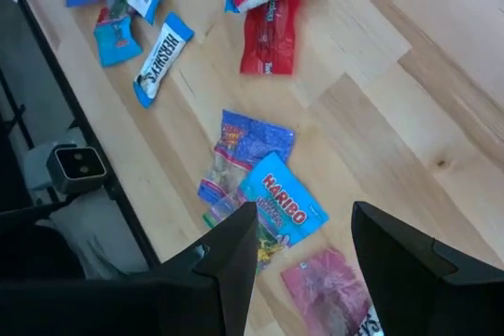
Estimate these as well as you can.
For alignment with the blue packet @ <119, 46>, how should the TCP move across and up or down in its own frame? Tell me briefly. The gripper should go 19.3 cm left and 6.3 cm up.
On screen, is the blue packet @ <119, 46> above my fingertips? Yes.
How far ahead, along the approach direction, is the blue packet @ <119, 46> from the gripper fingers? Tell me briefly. 26.0 cm from the fingertips.
